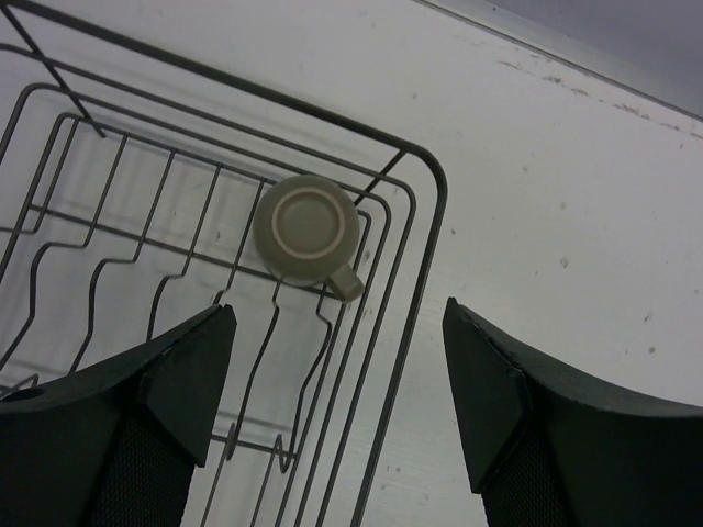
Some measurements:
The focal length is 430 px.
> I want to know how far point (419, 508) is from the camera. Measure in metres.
The depth is 0.313 metres.
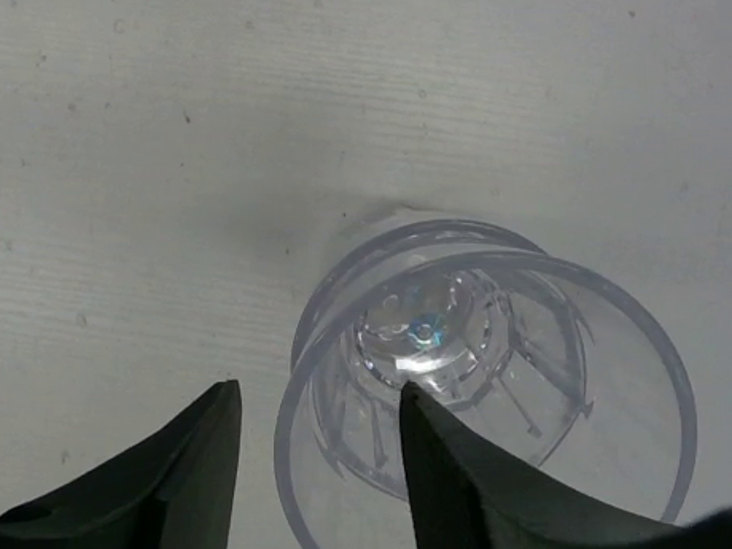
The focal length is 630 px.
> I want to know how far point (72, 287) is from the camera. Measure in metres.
The depth is 0.248 metres.
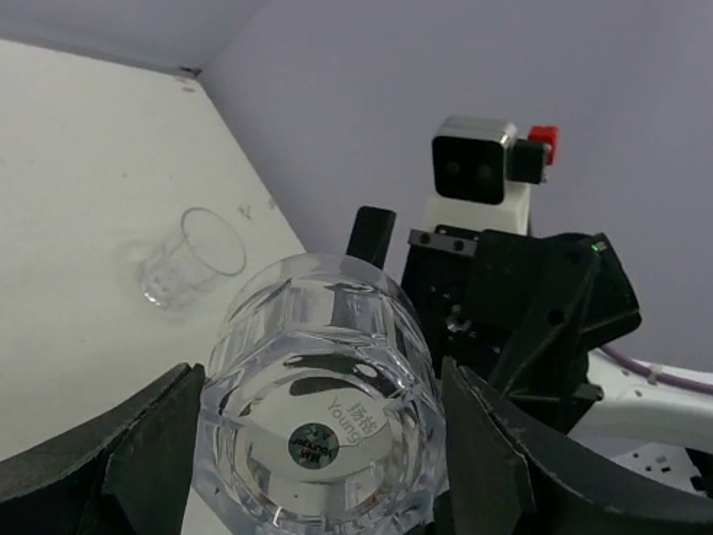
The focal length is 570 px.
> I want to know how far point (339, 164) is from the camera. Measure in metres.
The depth is 0.924 metres.
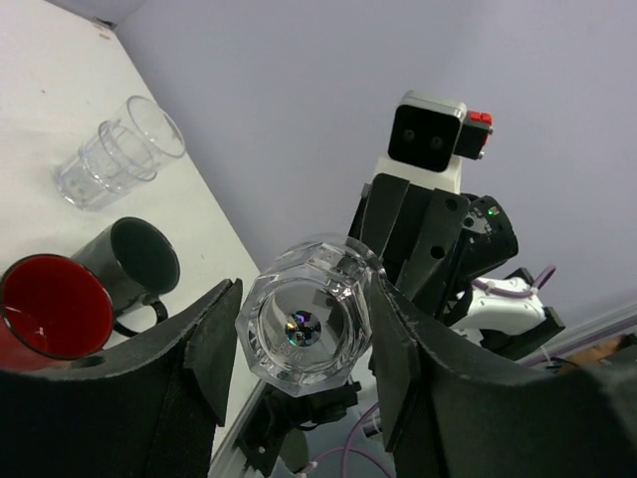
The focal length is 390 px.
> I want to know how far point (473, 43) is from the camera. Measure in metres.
The depth is 0.708 metres.
